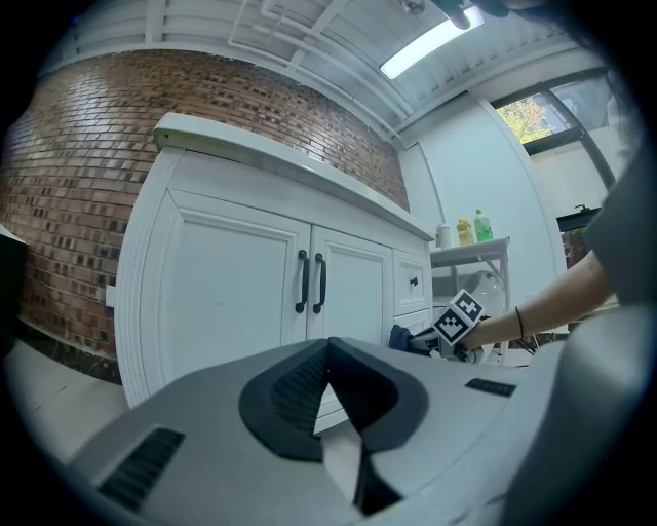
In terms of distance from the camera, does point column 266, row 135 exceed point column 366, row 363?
yes
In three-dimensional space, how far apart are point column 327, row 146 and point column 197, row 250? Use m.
about 1.331 metres
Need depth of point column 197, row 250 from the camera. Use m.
about 0.211 metres
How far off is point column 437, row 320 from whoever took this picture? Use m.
about 0.253 metres
